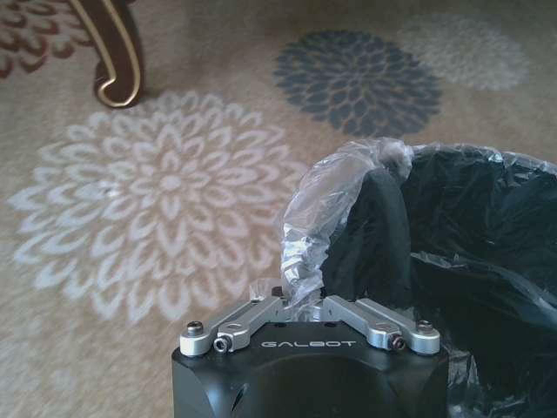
Please tell me the depth of the surface at 199,145 as seen from the camera.
A: 60.7 cm B: 39.8 cm
Answer: A
Quick one: the surface at 23,212 nearer the lens than the surface at 284,18?
A: Yes B: No
Answer: A
What is the Euclidean distance between the surface at 199,145 and the surface at 89,314?
A: 17.3 cm B: 9.4 cm C: 31.9 cm
Answer: C
How far is it from the surface at 380,131 over to the surface at 278,172?
A: 23.7 cm B: 10.9 cm
Answer: A
Find the distance between the surface at 219,118 and the surface at 284,18.
A: 69.0 cm B: 23.3 cm C: 40.1 cm D: 118.7 cm
Answer: C
